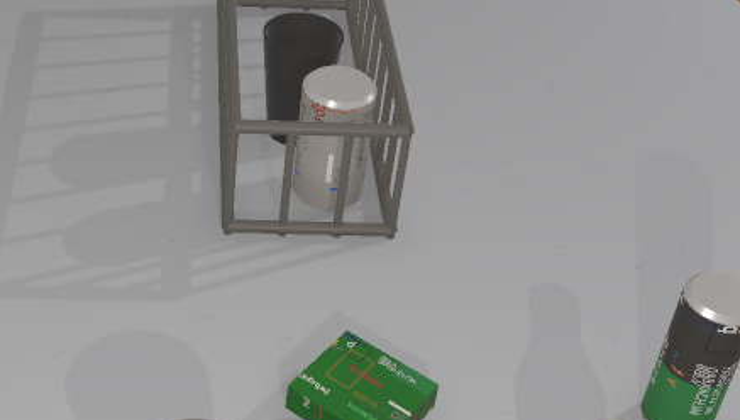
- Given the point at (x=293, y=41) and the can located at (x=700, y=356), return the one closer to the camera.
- The can located at (x=700, y=356).
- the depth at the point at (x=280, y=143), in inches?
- 48.0 inches.
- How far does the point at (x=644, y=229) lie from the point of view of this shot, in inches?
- 46.6 inches.
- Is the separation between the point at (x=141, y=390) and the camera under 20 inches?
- No.
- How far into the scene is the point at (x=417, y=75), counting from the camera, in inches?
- 52.9 inches.
